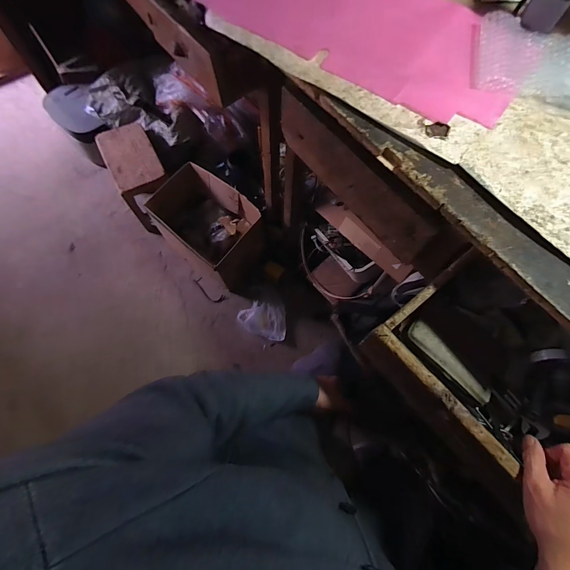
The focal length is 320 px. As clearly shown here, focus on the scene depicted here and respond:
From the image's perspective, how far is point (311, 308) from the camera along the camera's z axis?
1220 mm

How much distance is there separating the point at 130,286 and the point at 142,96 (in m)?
0.75

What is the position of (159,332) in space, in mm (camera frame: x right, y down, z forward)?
(-455, 174, 1156)

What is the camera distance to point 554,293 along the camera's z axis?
15.07 inches

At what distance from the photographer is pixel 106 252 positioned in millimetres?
1270

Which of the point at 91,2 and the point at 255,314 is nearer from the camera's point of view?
the point at 255,314

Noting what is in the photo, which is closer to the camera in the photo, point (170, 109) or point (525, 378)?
point (525, 378)

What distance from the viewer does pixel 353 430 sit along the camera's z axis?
3.429 ft

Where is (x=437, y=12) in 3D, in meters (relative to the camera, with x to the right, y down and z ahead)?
(0.249, -0.443, 0.517)

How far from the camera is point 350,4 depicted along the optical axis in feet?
1.77

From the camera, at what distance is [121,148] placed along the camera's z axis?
1.15 m

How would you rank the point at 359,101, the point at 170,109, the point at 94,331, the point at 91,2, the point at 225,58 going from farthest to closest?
the point at 91,2 > the point at 170,109 > the point at 94,331 > the point at 225,58 > the point at 359,101

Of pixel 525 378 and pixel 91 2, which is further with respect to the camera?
pixel 91 2

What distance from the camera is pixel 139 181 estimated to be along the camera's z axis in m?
1.12

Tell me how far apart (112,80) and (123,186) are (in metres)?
0.51

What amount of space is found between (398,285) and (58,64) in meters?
1.97

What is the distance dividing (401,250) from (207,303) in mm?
811

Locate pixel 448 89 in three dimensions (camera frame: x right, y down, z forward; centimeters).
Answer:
(25.0, -29.9, 48.8)

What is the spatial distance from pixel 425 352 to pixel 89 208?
4.657ft

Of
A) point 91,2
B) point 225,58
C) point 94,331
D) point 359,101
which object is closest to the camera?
point 359,101

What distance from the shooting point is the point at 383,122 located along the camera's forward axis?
1.531 feet

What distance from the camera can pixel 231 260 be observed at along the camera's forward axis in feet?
3.88

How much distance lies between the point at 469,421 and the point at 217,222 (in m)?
0.99
